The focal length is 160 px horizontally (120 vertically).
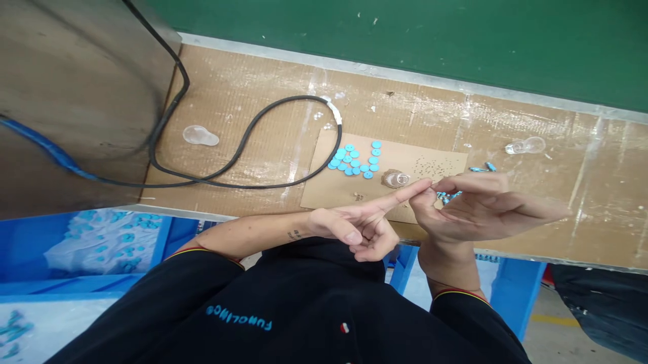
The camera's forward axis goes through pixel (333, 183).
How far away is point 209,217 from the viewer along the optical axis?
0.970 feet

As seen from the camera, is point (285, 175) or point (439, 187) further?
point (285, 175)

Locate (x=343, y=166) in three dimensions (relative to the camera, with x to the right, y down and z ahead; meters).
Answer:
(0.019, -0.040, 0.287)

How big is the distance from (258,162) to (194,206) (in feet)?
0.523

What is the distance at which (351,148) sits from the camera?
28.9 cm

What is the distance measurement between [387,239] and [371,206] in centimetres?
4.2

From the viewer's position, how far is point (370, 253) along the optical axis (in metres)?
0.147

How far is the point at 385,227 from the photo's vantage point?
0.525ft

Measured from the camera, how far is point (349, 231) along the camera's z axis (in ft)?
0.451

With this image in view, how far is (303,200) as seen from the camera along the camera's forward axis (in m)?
0.293

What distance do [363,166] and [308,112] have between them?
166 mm

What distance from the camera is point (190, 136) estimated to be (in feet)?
0.844

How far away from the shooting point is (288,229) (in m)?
0.220

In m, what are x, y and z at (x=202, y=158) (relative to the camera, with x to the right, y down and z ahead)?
(-0.236, -0.060, 0.287)

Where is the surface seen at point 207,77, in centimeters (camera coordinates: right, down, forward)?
(-22.0, -24.7, 27.8)

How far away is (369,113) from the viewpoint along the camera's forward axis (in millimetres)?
294

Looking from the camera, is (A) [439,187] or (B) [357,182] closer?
(A) [439,187]

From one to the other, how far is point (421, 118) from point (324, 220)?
1.017 ft

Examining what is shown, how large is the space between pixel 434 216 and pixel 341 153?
0.636 feet

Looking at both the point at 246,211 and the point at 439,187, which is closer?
the point at 439,187

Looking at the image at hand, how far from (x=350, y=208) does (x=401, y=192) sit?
0.187ft
